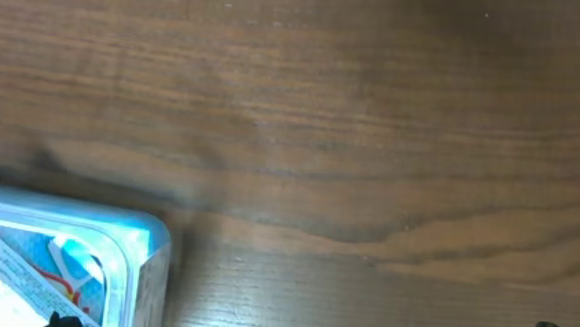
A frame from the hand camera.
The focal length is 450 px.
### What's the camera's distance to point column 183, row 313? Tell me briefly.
26.9 centimeters from the camera.

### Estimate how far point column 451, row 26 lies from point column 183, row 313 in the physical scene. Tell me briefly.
Approximately 23.4 centimeters.

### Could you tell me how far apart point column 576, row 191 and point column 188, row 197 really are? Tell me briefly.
Around 23.2 centimeters.

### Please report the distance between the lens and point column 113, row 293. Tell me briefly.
About 19.9 centimeters from the camera.

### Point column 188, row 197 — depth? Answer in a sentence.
Its depth is about 26.8 centimeters.

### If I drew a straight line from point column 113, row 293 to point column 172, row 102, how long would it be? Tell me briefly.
11.7 centimeters

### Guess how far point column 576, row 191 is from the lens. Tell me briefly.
Approximately 25.8 centimeters.

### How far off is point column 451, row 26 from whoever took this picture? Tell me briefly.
Maybe 26.1 centimeters.

